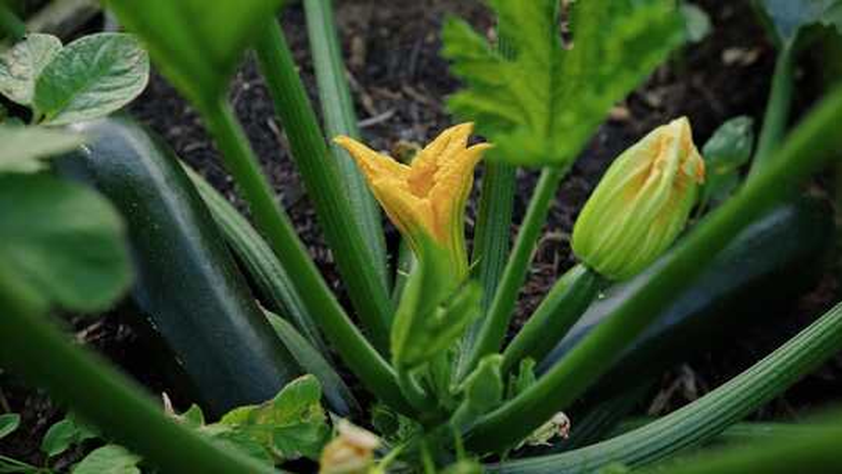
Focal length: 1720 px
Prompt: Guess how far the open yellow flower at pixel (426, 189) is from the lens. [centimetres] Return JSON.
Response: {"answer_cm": 94.6}

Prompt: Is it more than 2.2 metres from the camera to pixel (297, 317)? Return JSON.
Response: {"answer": false}

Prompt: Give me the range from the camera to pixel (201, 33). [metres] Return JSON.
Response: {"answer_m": 0.688}

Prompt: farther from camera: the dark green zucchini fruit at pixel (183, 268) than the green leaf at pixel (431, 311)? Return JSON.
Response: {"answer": true}

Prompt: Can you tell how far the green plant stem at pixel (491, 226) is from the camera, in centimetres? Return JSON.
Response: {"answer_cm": 104.9}

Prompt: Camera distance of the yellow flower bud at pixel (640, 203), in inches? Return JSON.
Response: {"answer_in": 35.2}

